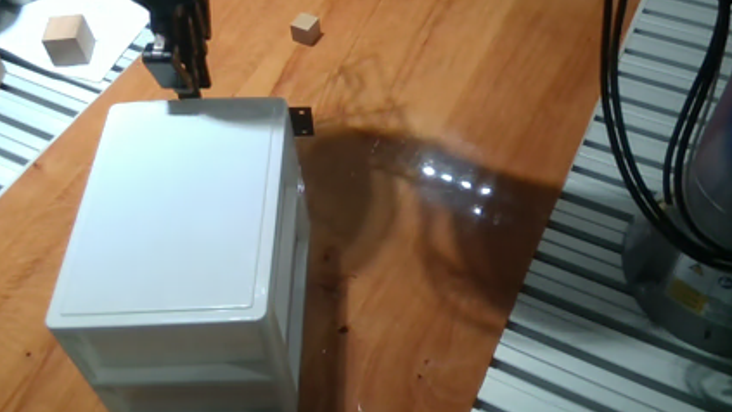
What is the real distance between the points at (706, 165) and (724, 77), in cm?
7.9
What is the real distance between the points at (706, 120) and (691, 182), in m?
0.057
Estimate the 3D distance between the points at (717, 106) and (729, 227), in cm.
10.5
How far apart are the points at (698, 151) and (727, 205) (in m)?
0.054
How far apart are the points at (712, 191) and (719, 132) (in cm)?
5.1
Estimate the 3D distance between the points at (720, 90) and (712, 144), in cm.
4.8
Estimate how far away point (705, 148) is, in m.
0.695
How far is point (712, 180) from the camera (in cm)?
68.4
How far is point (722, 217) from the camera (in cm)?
68.1
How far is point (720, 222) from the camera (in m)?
0.685
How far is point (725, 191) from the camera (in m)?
0.675
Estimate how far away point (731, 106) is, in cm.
68.3
